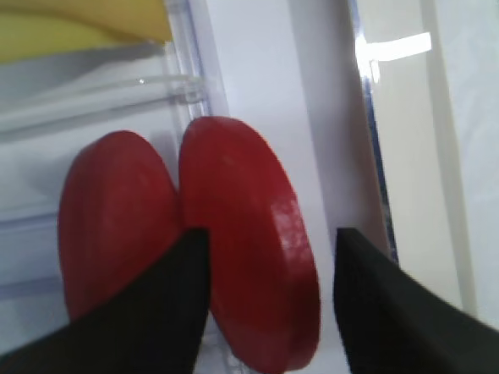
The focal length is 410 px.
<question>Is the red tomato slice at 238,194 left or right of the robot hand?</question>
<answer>left</answer>
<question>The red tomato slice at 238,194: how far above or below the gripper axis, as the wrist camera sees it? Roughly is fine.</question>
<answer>up 2 cm</answer>
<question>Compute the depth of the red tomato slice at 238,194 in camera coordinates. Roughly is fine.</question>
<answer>about 11 cm</answer>
